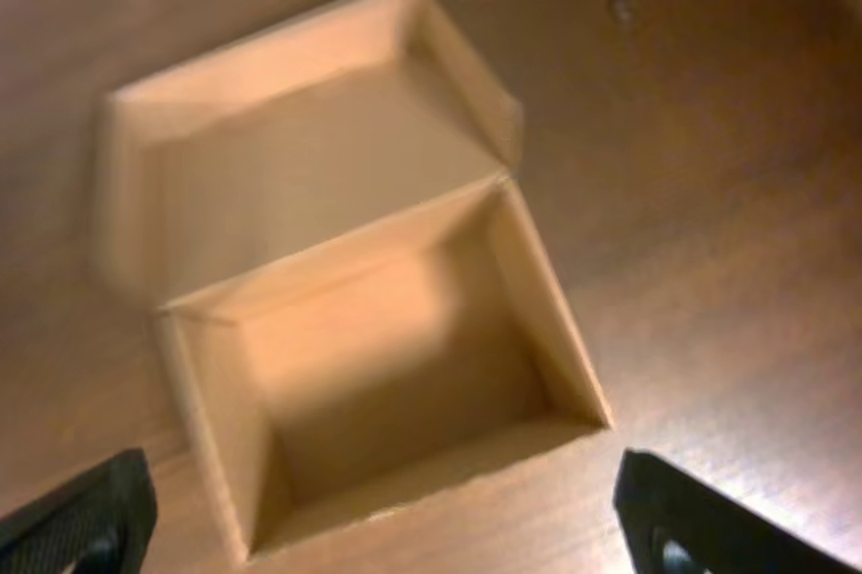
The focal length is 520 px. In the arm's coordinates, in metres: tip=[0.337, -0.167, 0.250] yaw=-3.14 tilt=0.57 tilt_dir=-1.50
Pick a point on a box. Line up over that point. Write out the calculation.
Box: pixel (321, 239)
Spot straight below the gripper: (408, 389)
Gap right in the image ~ -0.043 m
Gap up in the image ~ 0.081 m
Image right, in the arm's axes = (cos(yaw), sin(yaw)) = (cos(-3.14), sin(-3.14)) = (-1.000, -0.002)
Image up, in the arm's axes = (-sin(yaw), cos(yaw)) = (0.002, -1.000)
Move = gap right * image right + gap up * image up = -0.043 * (-1.000, -0.002) + 0.081 * (0.002, -1.000) = (0.043, -0.081) m
Target = tip + move = (0.337, -0.167) + (0.043, -0.081) = (0.380, -0.248) m
Length of the move = sqrt(0.043**2 + (-0.081)**2) = 0.092 m
Lined up to begin with (within 0.02 m)? 0.092 >= 0.02, so no
